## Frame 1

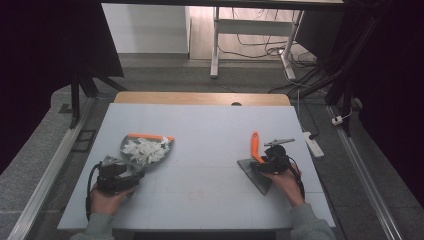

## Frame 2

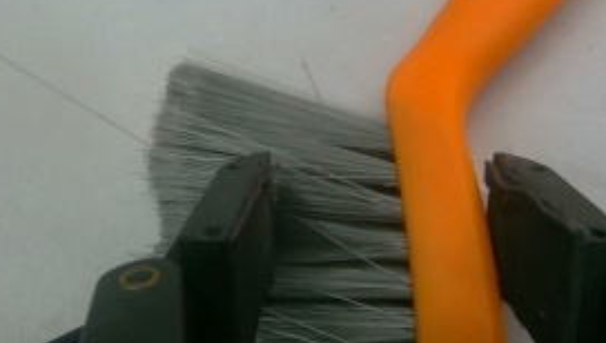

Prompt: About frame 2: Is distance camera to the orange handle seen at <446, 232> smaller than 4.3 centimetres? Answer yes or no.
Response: No

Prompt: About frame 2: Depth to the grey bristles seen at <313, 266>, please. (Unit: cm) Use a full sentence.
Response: The grey bristles seen at <313, 266> have a depth from the camera of 9.9 centimetres.

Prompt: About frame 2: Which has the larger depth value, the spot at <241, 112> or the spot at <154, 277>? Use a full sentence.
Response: For the spot at <241, 112> versus the spot at <154, 277>, the deeper object is the spot at <241, 112>.

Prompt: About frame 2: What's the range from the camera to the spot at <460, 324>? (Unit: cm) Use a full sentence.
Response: The distance between the lens and the spot at <460, 324> is 8.2 centimetres.

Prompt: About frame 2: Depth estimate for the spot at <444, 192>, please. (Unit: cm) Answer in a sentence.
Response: The distance between the camera and the spot at <444, 192> comes out to 8.9 centimetres.

